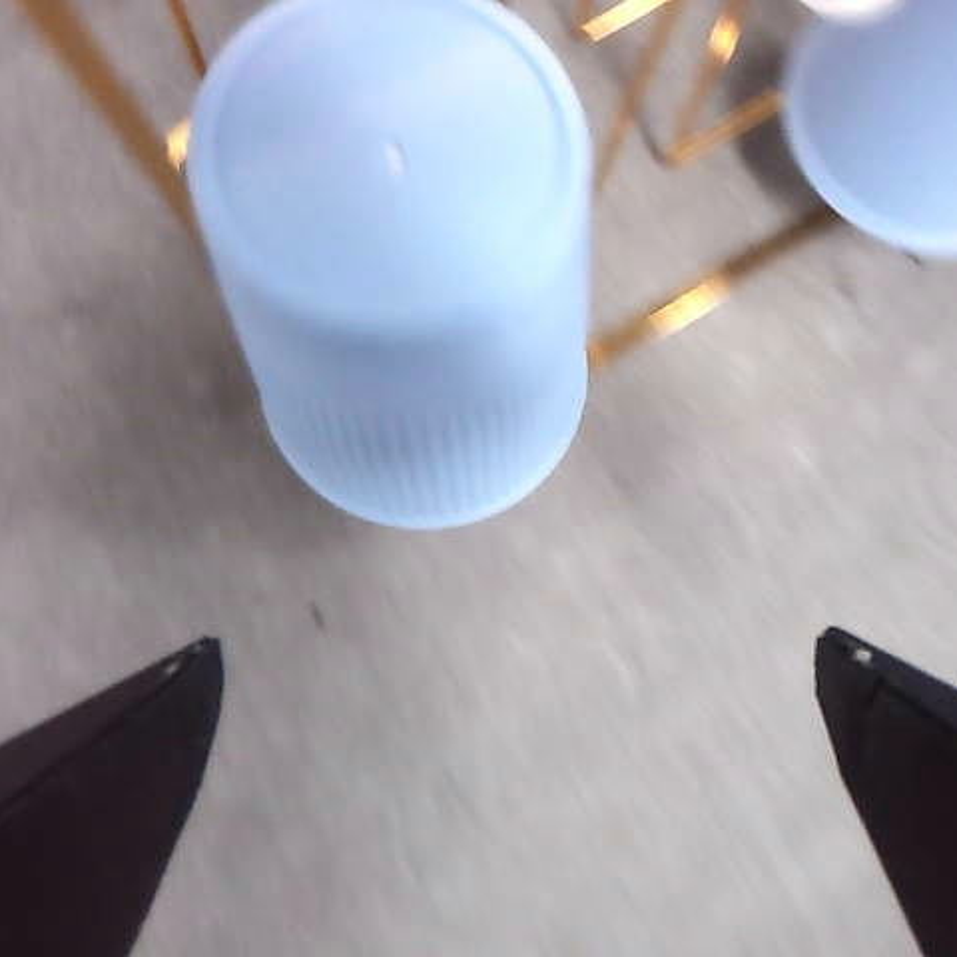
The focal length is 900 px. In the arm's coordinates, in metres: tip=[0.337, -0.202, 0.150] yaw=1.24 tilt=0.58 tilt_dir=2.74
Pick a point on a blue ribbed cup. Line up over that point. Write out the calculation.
Blue ribbed cup: at (389, 160)
Spot straight below the gripper: (501, 670)
Offset right in the image ≈ -0.018 m
Offset up in the image ≈ 0.072 m
Image right, in the arm's axes = (cos(yaw), sin(yaw)) = (cos(1.24), sin(1.24)) = (0.325, 0.946)
Image up, in the arm's axes = (-sin(yaw), cos(yaw)) = (-0.946, 0.325)
Move = offset right · image right + offset up · image up = -0.018 · (0.325, 0.946) + 0.072 · (-0.946, 0.325) = (-0.074, 0.006) m
New position = tip + move = (0.337, -0.202) + (-0.074, 0.006) = (0.263, -0.196) m
Length of the move = √((-0.074)² + 0.006²) = 0.074 m
Lined up to begin with (within 0.02 m)? 0.074 ≥ 0.02, so no
